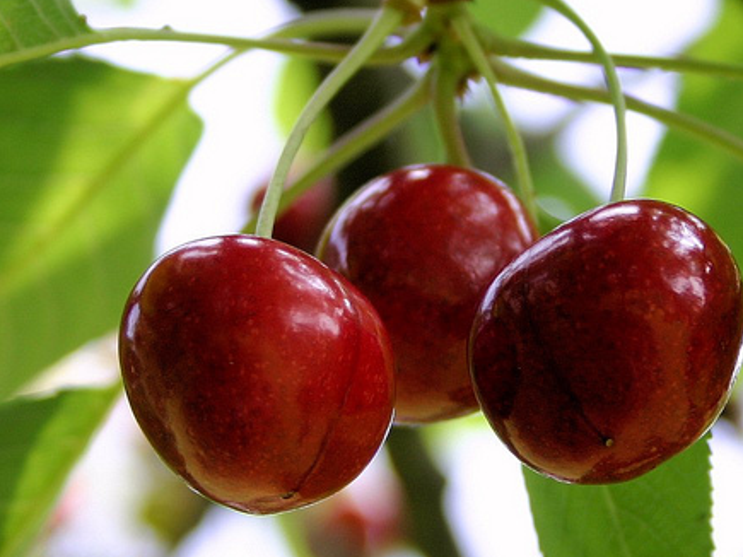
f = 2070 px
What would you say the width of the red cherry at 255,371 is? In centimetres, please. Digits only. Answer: 2.4
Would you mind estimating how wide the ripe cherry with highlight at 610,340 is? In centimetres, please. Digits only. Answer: 2.4
